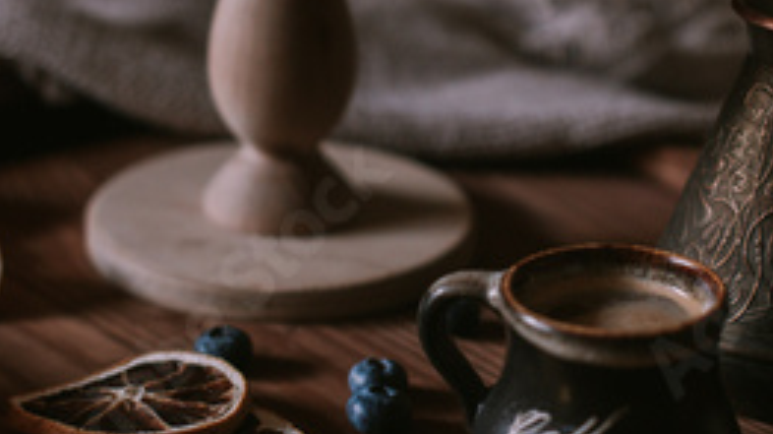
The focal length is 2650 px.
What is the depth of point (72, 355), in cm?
70.1
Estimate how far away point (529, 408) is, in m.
0.598
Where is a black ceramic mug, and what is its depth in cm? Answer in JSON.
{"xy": [594, 391], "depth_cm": 58.6}
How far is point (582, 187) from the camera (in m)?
0.835
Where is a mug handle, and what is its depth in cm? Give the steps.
Location: (444, 332)
Edges: (458, 270), (467, 420)
Size in the image = √((467 − 458)² + (420 − 270)²) = 150 px
Physical size ≈ 3.5 cm
Distance = focal length × physical size ÷ size in the image = 2650 × 3.5 ÷ 150 = 61.8 cm
